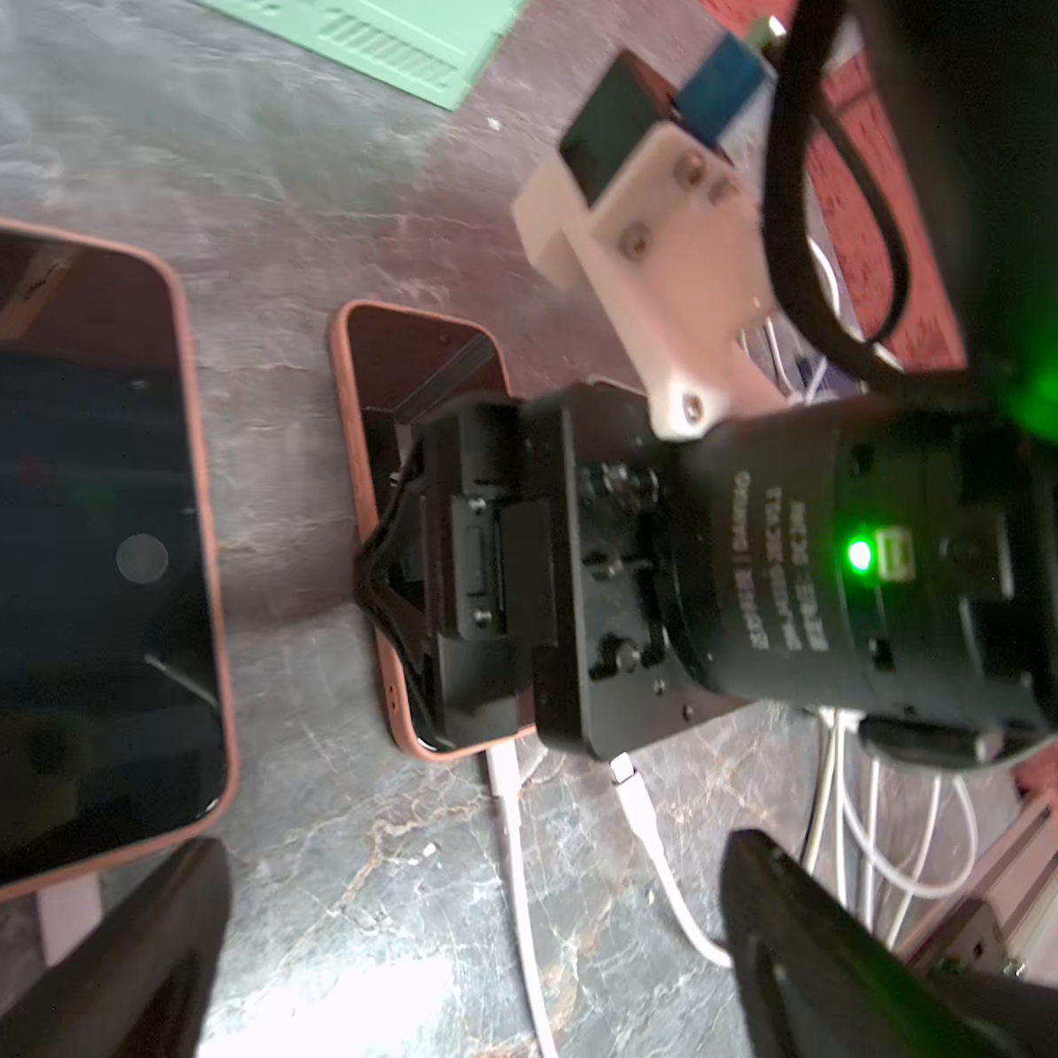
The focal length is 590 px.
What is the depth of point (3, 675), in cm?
13.0
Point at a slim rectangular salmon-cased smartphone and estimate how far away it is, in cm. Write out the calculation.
Pixel: (26, 721)
Edge pixels: (26, 226), (26, 891)
Size in the image = 891 - 226 = 665 px
True size ~ 15.1 cm
Distance = focal length * true size / size in the image = 590 * 15.1 / 665 = 13.4 cm
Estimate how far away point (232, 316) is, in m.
0.20
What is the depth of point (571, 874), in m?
0.21
